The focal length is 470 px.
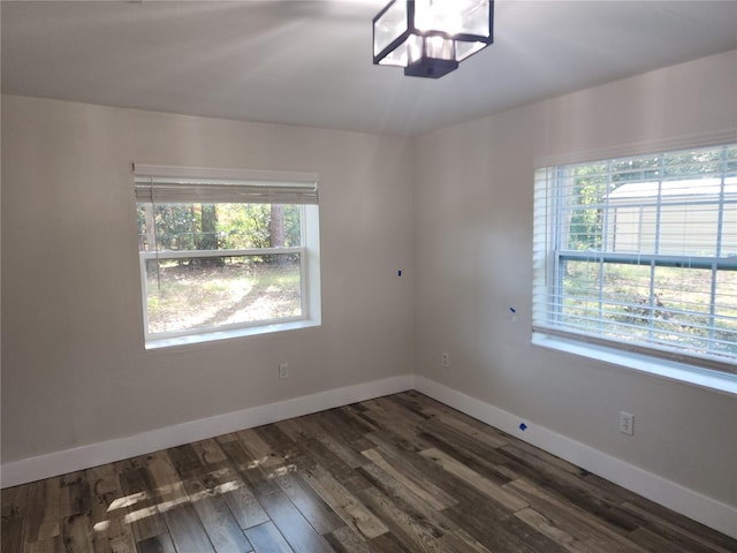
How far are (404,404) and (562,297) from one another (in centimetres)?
159

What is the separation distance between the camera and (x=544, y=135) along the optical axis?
2.98 m

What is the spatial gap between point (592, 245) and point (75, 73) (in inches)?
116

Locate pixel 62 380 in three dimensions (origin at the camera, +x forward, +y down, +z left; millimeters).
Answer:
(2840, 634, 1859)

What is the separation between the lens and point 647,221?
2.56m

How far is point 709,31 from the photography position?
192 cm

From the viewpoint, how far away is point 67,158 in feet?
9.10

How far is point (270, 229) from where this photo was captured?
368cm

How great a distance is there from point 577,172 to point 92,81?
9.09ft

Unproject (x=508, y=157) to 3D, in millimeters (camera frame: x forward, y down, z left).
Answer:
(3223, -822, -965)

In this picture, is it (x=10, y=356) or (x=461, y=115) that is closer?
(x=10, y=356)

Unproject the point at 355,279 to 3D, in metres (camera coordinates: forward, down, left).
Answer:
(3.89, 0.02, 0.11)

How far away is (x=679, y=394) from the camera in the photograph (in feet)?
7.80

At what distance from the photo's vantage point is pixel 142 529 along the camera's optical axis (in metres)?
2.34

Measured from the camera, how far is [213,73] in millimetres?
2301

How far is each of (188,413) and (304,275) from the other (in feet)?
4.40

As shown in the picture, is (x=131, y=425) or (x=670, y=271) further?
(x=131, y=425)

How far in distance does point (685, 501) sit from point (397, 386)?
226cm

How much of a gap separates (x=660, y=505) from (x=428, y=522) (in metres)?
1.24

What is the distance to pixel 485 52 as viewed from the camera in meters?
2.08

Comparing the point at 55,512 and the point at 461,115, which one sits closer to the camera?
the point at 55,512
